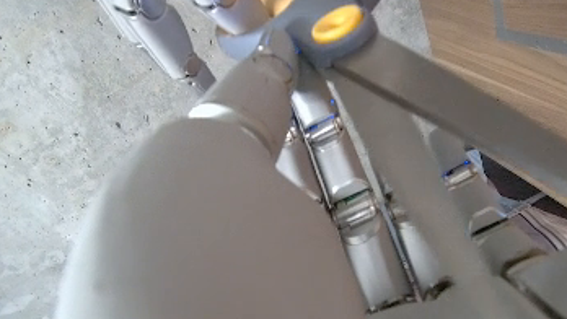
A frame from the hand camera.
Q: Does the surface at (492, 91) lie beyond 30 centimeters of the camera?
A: yes
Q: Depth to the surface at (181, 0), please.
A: 64.8 centimeters
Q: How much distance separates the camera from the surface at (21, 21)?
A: 62.6 centimeters
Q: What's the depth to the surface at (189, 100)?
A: 70.3 centimeters
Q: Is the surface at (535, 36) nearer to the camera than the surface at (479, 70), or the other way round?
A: the surface at (535, 36)
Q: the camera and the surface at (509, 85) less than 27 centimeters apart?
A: no
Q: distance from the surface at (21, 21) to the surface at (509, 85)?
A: 74.6 centimeters
